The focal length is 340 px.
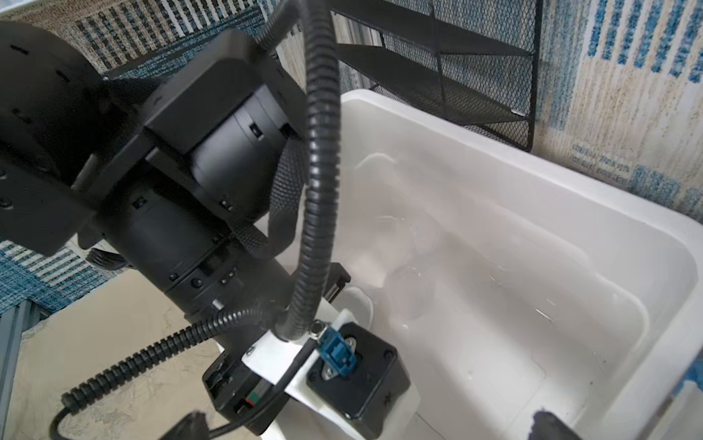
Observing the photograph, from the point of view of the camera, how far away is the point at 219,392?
19.5 cm

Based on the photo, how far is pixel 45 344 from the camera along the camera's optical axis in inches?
21.50

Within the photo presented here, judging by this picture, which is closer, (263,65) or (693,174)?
(263,65)

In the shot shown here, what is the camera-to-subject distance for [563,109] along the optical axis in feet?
1.267

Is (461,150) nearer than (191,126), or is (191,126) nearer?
(191,126)

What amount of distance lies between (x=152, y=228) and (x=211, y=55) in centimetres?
8.4

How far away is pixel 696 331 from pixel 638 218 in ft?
0.204

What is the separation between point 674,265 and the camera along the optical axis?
17.6 centimetres

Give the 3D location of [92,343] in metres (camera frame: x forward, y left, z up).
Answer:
(0.522, 0.380, -0.171)

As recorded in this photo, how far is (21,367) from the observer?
0.527 meters

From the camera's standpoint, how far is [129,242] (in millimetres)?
178

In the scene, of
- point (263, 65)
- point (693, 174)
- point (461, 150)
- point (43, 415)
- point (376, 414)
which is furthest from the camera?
point (43, 415)

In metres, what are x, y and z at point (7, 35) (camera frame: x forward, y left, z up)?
(0.159, 0.145, 0.072)

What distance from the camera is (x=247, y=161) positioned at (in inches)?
6.37

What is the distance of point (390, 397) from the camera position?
0.452 feet

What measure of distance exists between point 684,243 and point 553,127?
0.275 meters

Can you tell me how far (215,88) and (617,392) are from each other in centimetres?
22.6
